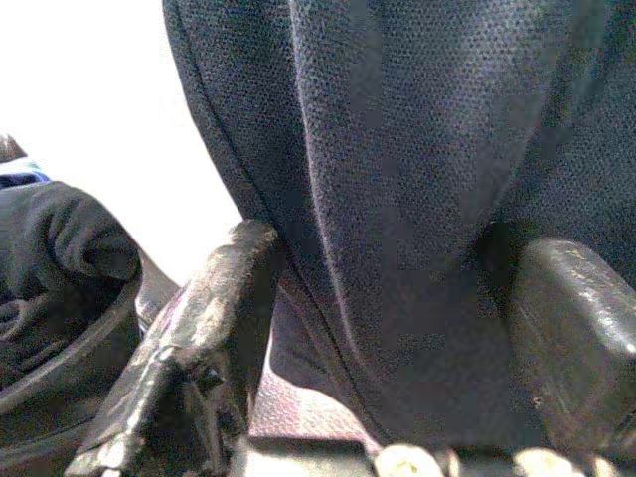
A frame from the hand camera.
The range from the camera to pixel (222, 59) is 79 millimeters.
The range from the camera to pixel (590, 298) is 65 millimeters.
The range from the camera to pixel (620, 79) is 82 millimeters.
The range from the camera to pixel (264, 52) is 78 millimeters.
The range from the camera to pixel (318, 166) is 80 millimeters.
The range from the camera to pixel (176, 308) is 62 millimeters.
